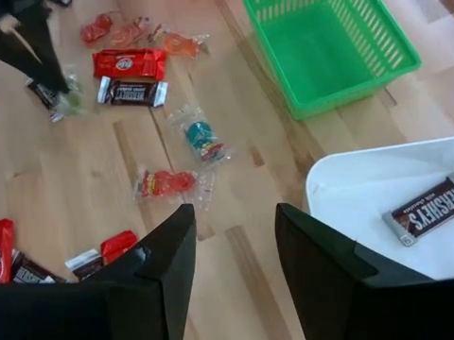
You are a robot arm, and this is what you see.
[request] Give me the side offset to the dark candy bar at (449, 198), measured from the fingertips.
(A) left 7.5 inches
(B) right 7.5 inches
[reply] B
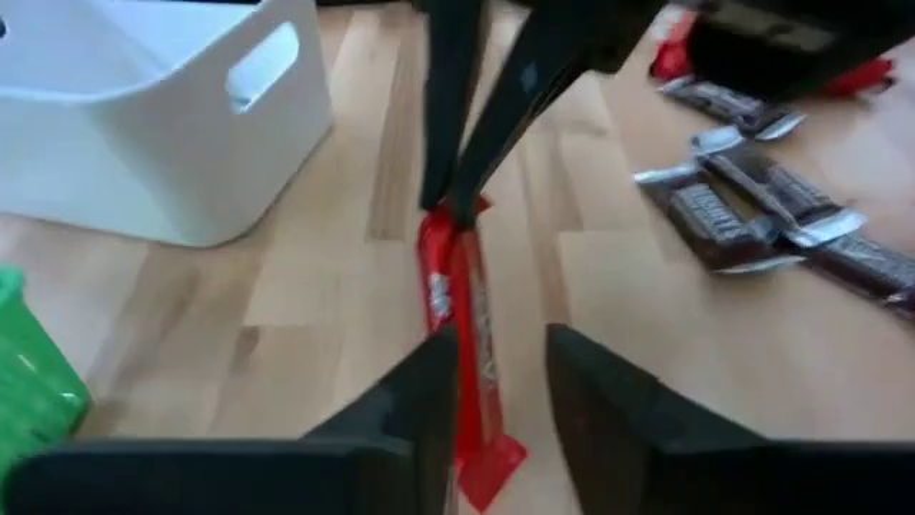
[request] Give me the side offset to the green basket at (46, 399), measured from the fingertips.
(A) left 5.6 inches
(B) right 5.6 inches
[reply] A
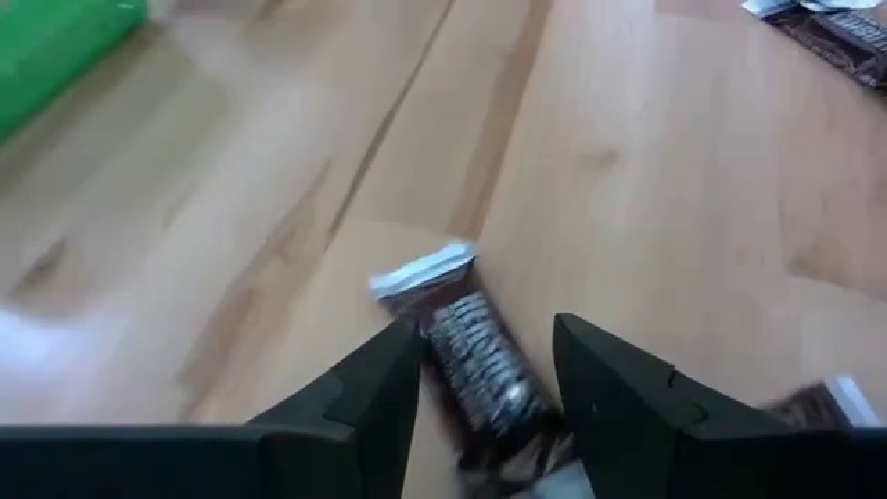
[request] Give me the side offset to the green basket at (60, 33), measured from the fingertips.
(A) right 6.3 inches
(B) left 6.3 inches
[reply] B
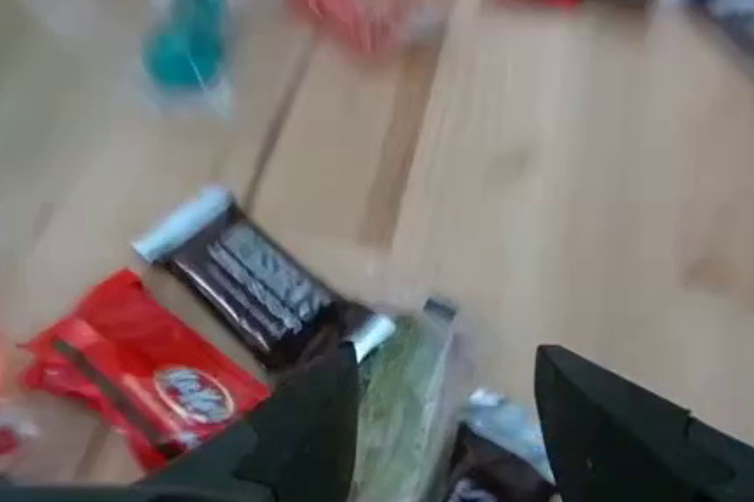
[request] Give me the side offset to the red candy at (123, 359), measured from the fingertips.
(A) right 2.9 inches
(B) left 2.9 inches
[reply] B
